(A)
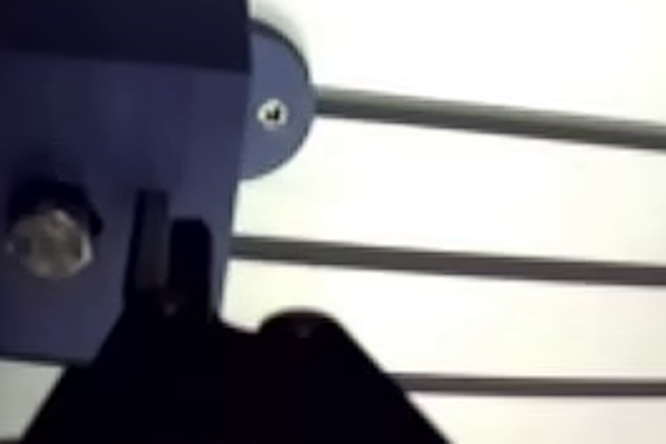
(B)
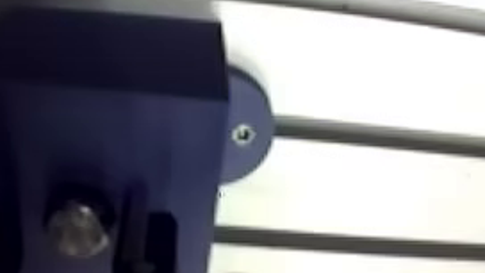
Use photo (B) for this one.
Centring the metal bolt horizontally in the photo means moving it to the right.
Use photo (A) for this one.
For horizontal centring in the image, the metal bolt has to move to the right.
